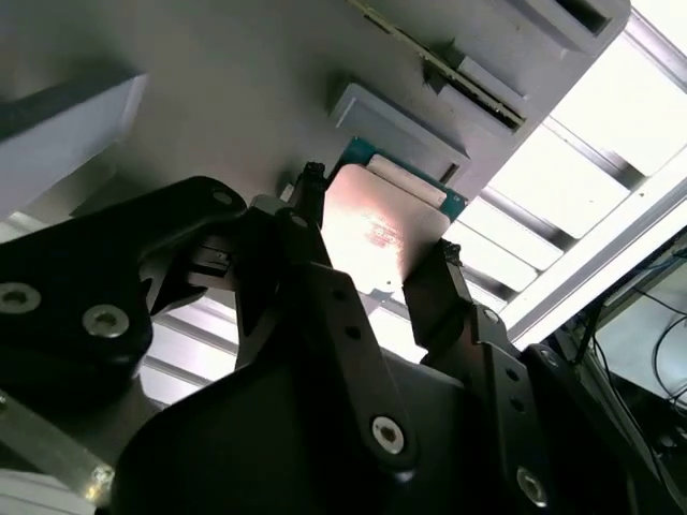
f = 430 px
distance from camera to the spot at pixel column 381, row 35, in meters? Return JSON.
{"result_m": 0.154}

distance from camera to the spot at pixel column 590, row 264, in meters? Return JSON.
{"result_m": 0.217}

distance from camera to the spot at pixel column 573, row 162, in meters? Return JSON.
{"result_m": 0.187}

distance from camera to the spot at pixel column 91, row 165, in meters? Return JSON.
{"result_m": 0.186}

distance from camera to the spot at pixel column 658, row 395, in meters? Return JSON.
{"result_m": 1.356}

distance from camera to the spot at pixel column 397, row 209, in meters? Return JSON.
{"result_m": 0.139}

